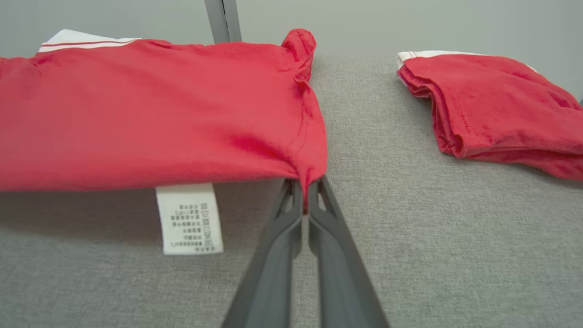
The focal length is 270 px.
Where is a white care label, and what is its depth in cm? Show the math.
Pixel: (186, 201)
Opposite edges: (185, 185), (194, 254)
Apparent span = √((194 - 185)² + (254 - 185)²) = 70 px
Real span ≈ 2.9 cm
Distance = focal length × real span / apparent span = 270 × 2.9 / 70 = 11.2 cm
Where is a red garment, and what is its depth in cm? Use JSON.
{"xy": [509, 118], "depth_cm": 20.4}
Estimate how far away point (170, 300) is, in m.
0.145
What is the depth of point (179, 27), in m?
0.680
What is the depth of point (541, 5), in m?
0.573
